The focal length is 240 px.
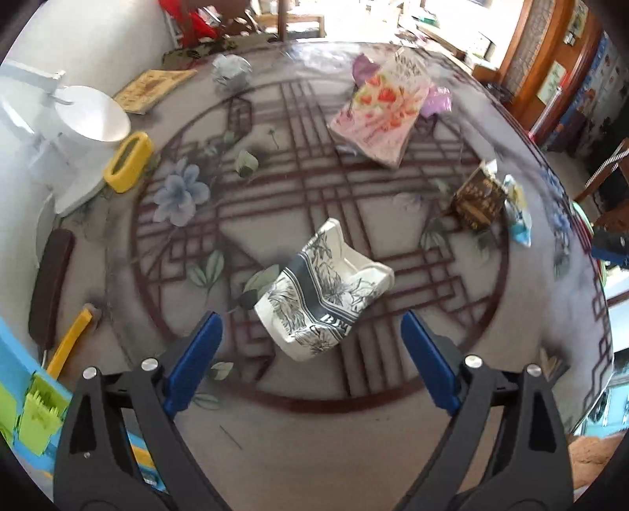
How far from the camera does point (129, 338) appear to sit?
6.49 inches

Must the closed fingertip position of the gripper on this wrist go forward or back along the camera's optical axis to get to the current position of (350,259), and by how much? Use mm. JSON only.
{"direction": "forward", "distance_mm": 47}

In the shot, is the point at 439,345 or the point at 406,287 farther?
the point at 406,287

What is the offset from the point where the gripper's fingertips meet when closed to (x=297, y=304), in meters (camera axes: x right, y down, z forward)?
(-0.009, 0.000, 0.012)

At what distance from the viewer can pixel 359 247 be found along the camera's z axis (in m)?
0.202

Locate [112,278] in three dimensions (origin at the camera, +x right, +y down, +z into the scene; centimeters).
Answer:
(-21.1, 3.3, 18.8)

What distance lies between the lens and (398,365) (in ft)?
0.529

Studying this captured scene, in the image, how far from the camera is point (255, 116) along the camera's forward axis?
0.917ft

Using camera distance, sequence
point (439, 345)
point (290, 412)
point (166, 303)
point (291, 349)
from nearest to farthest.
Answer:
1. point (439, 345)
2. point (291, 349)
3. point (290, 412)
4. point (166, 303)

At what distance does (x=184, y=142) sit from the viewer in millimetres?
264

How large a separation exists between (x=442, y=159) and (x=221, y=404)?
0.338 m

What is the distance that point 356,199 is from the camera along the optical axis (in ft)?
0.730

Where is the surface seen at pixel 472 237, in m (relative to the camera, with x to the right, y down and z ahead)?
(0.161, -0.010, 0.207)

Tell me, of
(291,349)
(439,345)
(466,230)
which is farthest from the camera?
(466,230)

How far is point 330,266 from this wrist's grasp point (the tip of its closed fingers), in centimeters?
4.7

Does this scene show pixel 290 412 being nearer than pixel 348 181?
Yes

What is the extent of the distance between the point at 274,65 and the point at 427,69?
0.322m

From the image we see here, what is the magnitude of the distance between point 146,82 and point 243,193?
19.10 inches

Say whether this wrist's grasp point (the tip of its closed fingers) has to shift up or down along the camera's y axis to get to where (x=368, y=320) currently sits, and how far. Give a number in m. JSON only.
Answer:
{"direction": "down", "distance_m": 0.021}

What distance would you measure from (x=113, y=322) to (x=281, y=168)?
0.237 metres

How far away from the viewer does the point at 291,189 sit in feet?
0.745

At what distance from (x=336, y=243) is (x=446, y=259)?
0.108m

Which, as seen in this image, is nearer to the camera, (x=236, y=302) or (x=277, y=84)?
(x=236, y=302)

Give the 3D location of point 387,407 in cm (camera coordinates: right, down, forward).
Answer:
(5.6, 12.2, 14.8)

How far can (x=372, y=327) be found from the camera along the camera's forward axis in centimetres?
17.5

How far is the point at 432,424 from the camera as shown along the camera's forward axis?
0.452ft

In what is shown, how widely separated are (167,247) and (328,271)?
15.5cm
